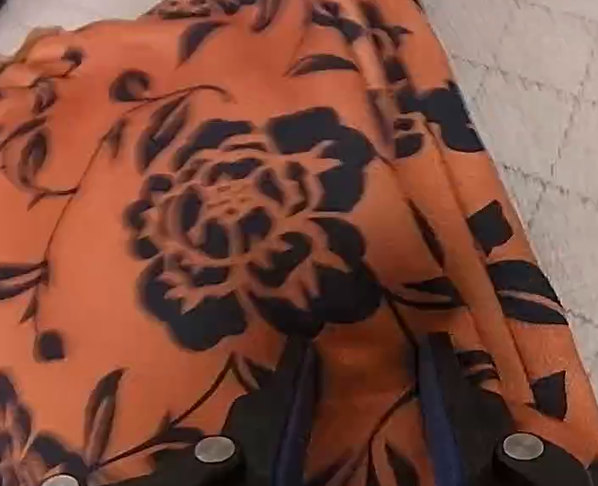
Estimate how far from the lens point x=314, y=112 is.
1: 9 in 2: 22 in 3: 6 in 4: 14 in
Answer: 3
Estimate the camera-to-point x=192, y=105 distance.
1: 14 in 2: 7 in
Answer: 2
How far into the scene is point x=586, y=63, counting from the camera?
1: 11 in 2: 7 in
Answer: 2
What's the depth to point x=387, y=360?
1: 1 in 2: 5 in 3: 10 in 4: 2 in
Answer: 2
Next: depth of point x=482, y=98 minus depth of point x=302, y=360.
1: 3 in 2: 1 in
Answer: 1
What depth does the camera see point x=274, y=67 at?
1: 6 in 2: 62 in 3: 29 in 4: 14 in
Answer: 1
